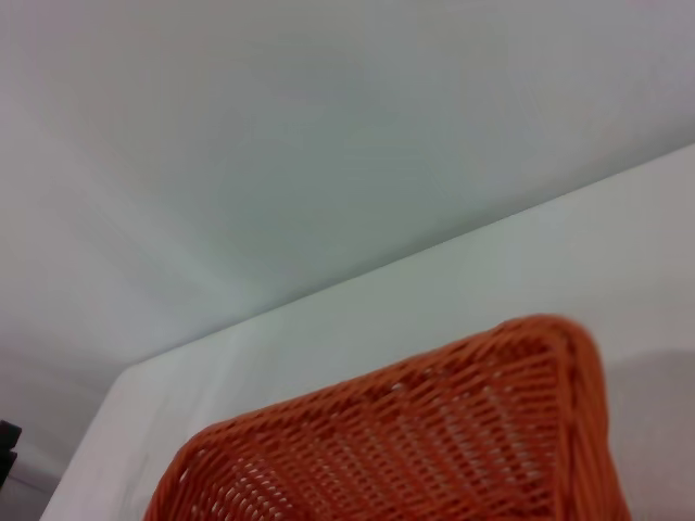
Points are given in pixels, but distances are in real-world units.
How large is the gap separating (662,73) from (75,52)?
392 millimetres

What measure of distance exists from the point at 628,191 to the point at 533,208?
74 millimetres

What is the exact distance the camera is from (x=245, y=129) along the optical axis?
49.8 centimetres

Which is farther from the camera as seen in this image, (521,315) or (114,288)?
(114,288)

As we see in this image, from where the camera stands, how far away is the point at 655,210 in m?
0.404

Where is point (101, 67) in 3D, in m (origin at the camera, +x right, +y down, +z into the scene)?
(-0.182, -0.140, 0.478)

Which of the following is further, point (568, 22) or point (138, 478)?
point (138, 478)

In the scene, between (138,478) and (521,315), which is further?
(138,478)

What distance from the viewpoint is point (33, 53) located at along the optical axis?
479mm

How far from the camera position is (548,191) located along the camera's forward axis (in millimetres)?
490

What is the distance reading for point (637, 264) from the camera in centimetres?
38.5

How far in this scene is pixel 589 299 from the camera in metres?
0.393

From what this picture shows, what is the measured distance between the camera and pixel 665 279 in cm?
36.5

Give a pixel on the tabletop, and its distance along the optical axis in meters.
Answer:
[456,293], 0.484 meters

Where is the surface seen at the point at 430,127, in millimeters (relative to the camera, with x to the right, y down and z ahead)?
(53, -95, 465)

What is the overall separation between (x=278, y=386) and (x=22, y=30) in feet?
1.101

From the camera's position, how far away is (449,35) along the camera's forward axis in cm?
40.9

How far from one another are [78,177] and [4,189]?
0.083 metres
